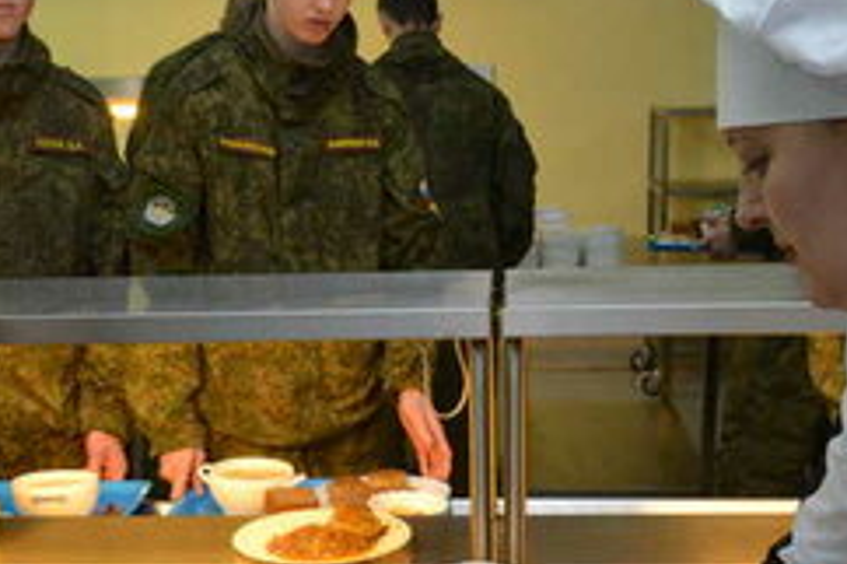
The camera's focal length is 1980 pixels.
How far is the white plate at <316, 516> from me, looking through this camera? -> 7.9 ft.
